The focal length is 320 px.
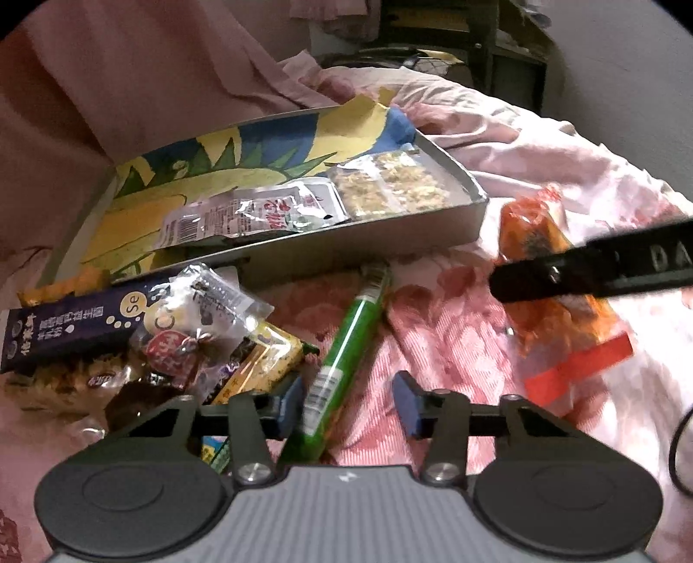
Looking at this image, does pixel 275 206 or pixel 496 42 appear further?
pixel 496 42

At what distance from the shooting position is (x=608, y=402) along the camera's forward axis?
0.125m

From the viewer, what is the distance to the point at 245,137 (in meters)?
0.337

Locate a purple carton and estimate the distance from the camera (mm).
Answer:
(74,324), 126 mm

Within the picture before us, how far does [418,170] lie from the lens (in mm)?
240

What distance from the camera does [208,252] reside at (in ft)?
0.620

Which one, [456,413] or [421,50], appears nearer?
[456,413]

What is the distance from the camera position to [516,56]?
2.353ft

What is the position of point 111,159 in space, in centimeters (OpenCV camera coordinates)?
(-37.0, -21.9, 36.0)

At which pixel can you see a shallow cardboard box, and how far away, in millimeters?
(346, 242), 187 millimeters

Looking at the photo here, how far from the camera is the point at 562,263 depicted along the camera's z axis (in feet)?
0.310

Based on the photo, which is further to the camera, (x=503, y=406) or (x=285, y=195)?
(x=285, y=195)

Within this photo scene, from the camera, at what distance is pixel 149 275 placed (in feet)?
0.514

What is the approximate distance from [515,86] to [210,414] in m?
1.956

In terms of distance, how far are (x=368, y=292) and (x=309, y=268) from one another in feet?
0.130

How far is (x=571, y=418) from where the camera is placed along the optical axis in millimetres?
135

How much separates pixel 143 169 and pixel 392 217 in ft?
1.099

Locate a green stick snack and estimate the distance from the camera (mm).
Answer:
[342, 355], 158 mm

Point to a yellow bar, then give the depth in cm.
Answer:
[260, 360], 15.7 cm

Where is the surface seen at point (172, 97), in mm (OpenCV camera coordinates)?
(-278, -319, 373)

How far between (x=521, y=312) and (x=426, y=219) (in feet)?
0.279
